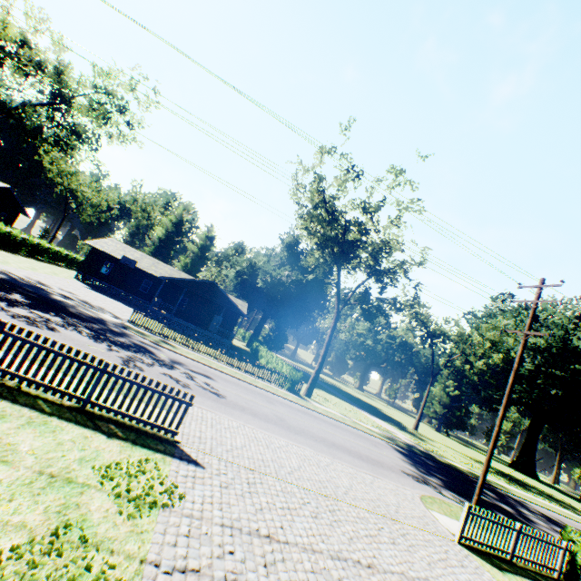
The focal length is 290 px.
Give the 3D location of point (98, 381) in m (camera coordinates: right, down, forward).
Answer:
(-4.89, 2.32, 7.40)

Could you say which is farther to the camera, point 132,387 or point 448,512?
point 448,512

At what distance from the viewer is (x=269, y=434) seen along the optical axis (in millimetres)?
11875

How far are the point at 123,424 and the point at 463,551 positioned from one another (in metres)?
11.3

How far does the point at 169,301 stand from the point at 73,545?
36.5m

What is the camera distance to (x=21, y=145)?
73500mm

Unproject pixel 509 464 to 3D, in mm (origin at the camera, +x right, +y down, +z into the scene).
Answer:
(45494, 36075, 60281)

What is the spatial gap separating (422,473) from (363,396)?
56800mm

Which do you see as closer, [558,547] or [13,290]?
[558,547]

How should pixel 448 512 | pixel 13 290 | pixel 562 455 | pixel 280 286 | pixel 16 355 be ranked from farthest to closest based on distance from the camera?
pixel 562 455 > pixel 280 286 > pixel 13 290 > pixel 448 512 > pixel 16 355

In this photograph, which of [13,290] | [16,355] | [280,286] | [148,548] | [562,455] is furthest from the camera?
[562,455]

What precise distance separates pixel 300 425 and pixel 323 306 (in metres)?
49.5

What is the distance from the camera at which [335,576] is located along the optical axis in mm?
5617

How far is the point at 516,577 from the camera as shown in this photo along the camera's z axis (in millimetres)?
9305

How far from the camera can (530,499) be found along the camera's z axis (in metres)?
27.2

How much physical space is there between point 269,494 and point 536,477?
252 feet

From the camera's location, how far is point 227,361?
77.9 feet

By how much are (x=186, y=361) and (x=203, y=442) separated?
10.6 meters

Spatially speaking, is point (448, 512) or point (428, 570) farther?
point (448, 512)

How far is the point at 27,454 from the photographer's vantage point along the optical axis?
16.8 ft

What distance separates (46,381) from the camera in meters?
7.68

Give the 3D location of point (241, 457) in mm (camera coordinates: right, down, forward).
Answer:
(-1478, 5004, 8680)

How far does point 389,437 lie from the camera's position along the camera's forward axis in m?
25.5
